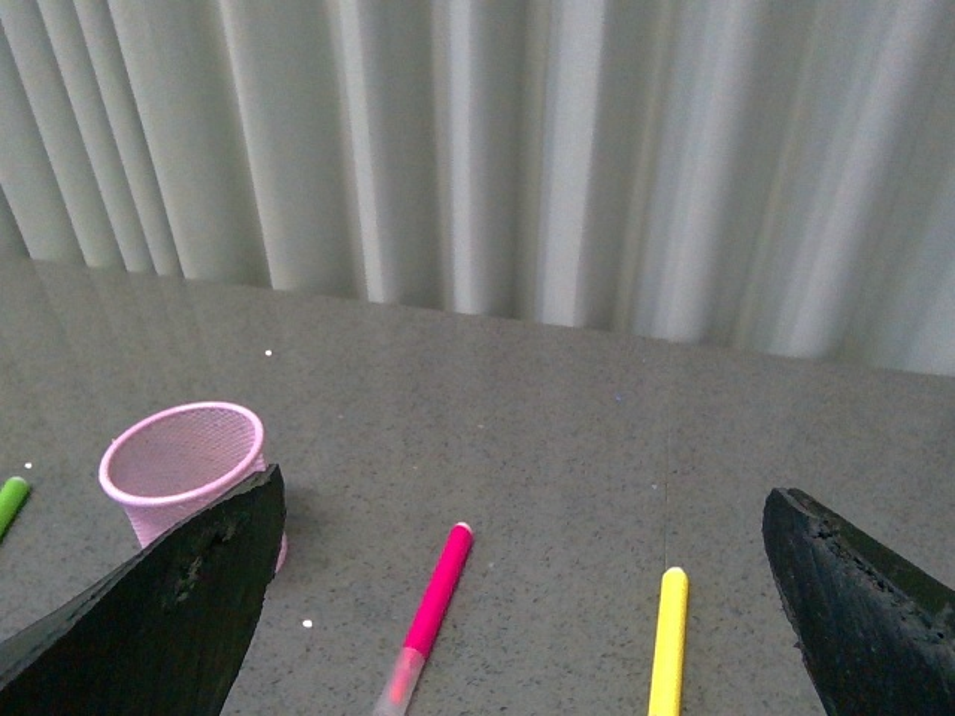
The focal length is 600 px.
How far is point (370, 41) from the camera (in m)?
0.585
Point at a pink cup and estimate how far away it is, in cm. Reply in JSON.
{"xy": [184, 455], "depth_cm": 38.5}
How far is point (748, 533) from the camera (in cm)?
41.2
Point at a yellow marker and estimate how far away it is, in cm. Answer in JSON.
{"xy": [675, 588], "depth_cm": 36.1}
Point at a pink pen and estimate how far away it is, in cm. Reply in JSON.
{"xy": [406, 667], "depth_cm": 32.2}
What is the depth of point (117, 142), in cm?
71.0
